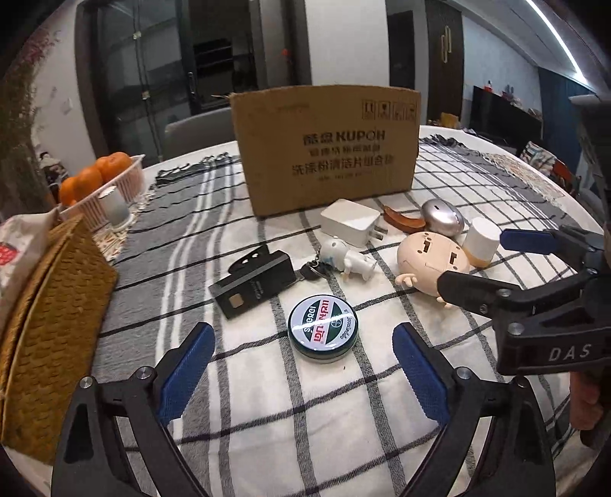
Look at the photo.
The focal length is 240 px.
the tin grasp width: 2 inches.
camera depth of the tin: 6 inches.
